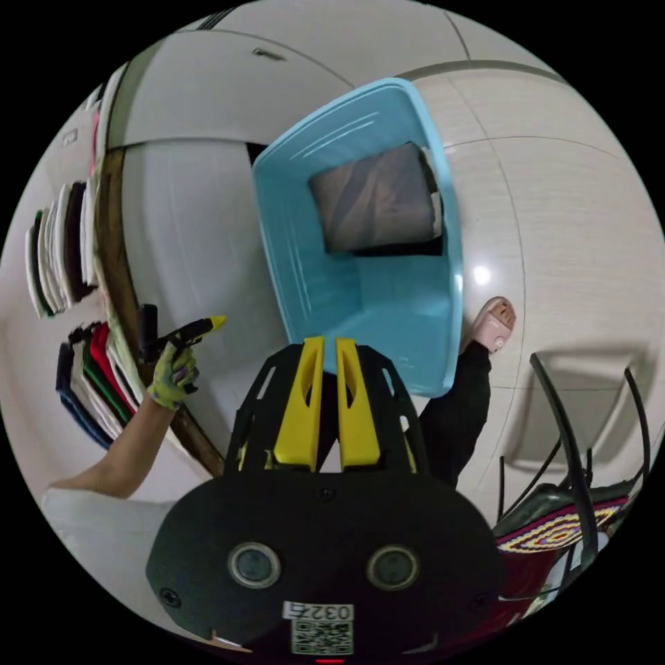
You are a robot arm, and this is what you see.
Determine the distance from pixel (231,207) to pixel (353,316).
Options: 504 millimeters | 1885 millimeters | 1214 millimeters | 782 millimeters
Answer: 504 millimeters
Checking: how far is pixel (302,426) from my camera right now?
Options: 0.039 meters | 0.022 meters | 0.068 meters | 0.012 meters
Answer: 0.068 meters
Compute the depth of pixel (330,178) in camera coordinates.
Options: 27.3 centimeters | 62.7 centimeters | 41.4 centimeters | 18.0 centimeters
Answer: 41.4 centimeters
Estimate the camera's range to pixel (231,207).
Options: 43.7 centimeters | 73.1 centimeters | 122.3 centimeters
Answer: 43.7 centimeters
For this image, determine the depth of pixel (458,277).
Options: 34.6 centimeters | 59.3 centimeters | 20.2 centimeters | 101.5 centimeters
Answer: 20.2 centimeters
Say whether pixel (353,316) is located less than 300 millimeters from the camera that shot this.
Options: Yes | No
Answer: No
